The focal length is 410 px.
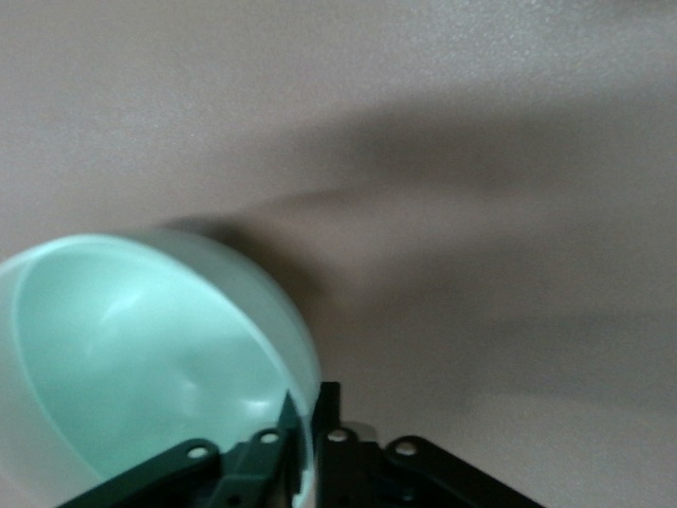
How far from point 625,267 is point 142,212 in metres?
0.194

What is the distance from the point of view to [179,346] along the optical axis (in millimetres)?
187

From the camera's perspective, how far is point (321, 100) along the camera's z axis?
0.142 m

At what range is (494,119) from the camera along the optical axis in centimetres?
12.6

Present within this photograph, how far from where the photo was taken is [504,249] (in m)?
0.140

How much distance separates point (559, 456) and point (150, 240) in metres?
0.181

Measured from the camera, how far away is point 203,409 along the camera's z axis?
0.622ft

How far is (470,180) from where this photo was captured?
0.445 ft

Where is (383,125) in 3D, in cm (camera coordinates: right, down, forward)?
(1.4, -4.4, 13.8)

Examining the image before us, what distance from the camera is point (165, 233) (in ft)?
0.561

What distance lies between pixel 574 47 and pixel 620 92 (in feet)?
0.059

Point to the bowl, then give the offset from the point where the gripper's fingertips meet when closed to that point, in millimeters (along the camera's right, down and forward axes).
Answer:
(128, 350), offset (-84, -17, 18)

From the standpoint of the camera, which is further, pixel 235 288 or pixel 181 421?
pixel 181 421

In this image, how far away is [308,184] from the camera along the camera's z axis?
0.155m

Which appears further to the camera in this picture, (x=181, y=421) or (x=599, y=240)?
(x=181, y=421)

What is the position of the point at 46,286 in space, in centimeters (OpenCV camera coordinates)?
(-11.5, 1.2, 15.8)

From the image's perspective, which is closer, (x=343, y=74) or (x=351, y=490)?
(x=351, y=490)

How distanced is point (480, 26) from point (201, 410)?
188 millimetres
